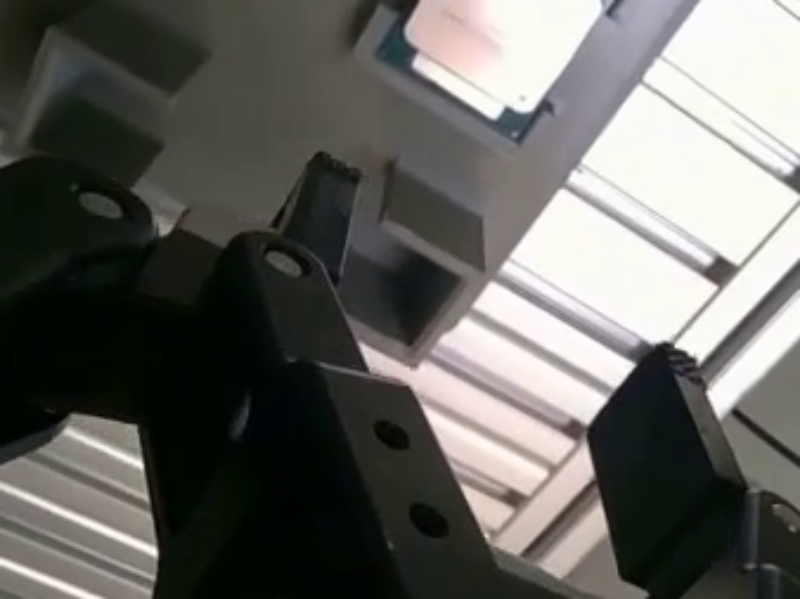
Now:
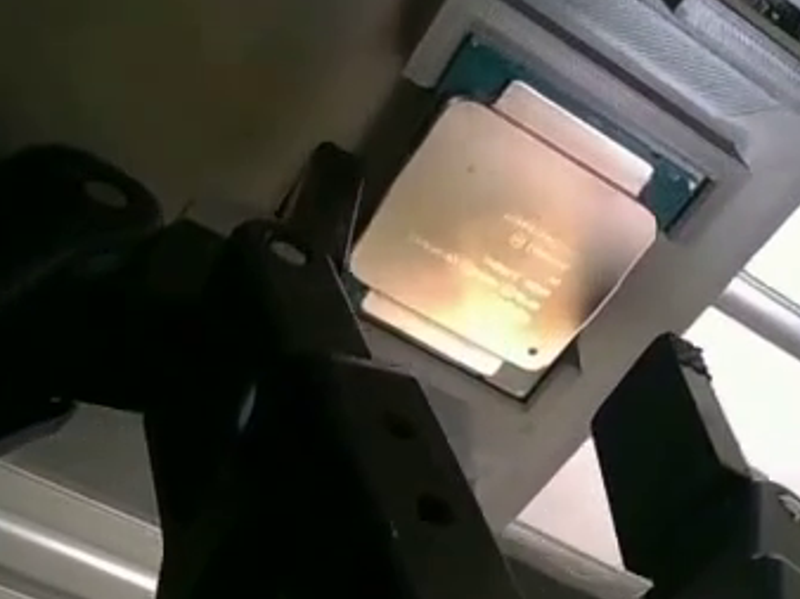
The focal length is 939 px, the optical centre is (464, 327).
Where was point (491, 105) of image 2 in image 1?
out of view
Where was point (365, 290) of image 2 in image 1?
[413, 55]
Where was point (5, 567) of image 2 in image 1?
hidden
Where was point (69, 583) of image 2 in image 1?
hidden
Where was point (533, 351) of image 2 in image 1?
[523, 98]
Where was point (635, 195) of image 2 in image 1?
out of view
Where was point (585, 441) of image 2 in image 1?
[560, 194]
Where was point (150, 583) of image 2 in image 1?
hidden
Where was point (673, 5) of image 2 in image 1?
out of view
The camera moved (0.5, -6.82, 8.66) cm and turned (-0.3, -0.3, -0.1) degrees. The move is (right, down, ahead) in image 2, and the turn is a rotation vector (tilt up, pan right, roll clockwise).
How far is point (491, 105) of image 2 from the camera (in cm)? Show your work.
Same point in image 1: out of view, so can't triangulate
Depth ~ 14.5 cm
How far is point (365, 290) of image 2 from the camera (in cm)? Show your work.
Same point in image 1: (413, 55)
Lens distortion: small
With the camera's turn undone = (413, 55) rotated by (0.3, 0.3, 0.1) degrees = (418, 50)
Parallax in y = 50 - 290 = -240 px
Pixels from centre = 50 - 327 = -277 px
Depth = (focal length * move down - pixels from centre * move ahead) / parallax = (939 * (-6.82) - (-277) * 8.66) / (-240) = (-6403.98 - (-2398.82)) / (-240) = -4005.16 / (-240) = 16.7 cm
